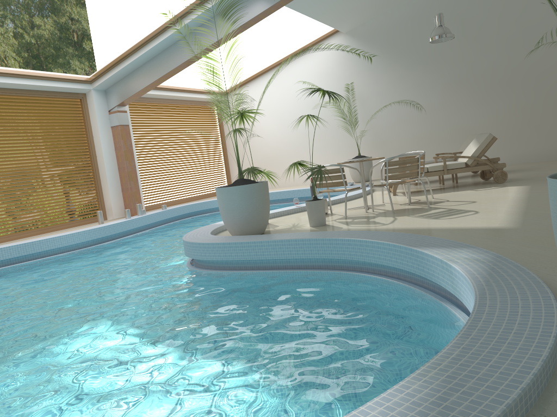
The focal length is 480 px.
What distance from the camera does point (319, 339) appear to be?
9.91 feet

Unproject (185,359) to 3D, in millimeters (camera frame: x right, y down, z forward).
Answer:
(-574, 935, 2987)

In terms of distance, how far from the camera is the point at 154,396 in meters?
2.53

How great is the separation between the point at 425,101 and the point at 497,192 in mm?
6377

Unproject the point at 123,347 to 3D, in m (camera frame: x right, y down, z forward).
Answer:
(-1.07, 0.97, 3.34)

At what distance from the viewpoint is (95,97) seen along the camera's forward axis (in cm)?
1117

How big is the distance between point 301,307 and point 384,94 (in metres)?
10.6

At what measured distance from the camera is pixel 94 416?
2.41m

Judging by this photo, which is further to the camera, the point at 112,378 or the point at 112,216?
the point at 112,216

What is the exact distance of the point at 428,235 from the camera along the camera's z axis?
4.49 m

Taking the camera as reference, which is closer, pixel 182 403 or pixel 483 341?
pixel 483 341

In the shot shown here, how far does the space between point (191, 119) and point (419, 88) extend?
6.80 meters

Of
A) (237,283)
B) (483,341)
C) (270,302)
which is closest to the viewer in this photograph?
(483,341)

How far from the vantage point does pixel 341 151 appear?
1407 cm

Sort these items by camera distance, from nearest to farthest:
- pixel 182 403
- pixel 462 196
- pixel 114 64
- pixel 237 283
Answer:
1. pixel 182 403
2. pixel 237 283
3. pixel 462 196
4. pixel 114 64

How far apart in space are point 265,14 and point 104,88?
4424 millimetres

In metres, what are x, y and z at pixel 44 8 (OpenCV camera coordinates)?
(-9.81, -8.42, 20.26)

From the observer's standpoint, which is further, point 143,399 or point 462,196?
point 462,196

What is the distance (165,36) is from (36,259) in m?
5.02

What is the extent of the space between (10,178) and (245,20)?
570 cm

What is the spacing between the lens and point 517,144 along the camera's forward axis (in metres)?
11.9

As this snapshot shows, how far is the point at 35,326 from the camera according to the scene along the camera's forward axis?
4163 mm

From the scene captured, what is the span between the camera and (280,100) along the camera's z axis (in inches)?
582
